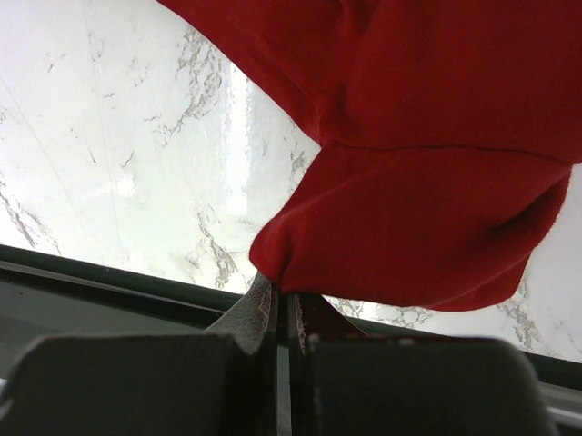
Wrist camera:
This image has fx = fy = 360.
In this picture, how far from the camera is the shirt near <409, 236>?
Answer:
About 0.138 m.
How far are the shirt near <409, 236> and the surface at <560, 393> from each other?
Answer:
About 0.169 m.
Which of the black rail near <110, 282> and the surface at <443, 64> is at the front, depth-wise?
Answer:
The surface at <443, 64>.
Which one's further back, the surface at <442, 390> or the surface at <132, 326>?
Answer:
The surface at <132, 326>.
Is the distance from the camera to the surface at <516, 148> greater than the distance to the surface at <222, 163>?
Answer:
Nope.
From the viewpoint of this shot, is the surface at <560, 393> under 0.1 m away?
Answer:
Nope.
